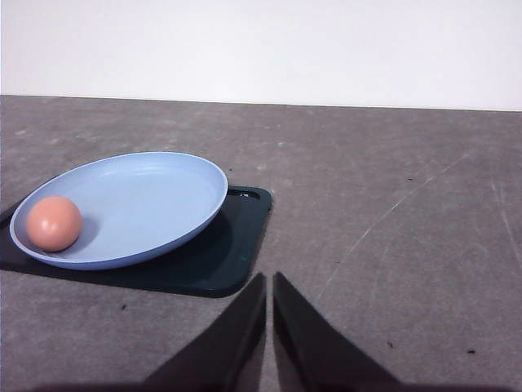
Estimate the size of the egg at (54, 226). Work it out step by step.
Real size: about 5.2 cm
Endpoints: (54, 195), (54, 251)
Apparent size = 251 - 195 = 56 px
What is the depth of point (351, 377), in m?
0.067
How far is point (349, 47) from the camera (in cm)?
65.6
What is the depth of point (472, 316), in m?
0.272
